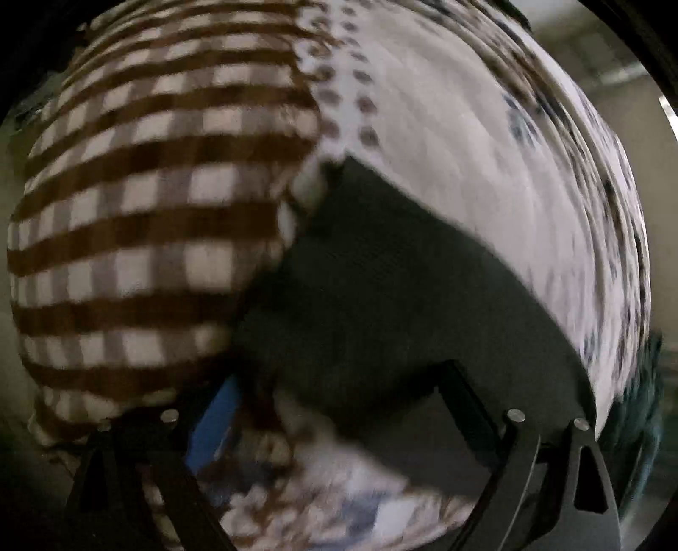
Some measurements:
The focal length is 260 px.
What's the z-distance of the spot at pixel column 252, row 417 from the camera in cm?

Around 8.6 cm

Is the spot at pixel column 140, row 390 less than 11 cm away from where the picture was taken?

Yes

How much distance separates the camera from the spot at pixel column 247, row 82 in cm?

Around 8.1 cm

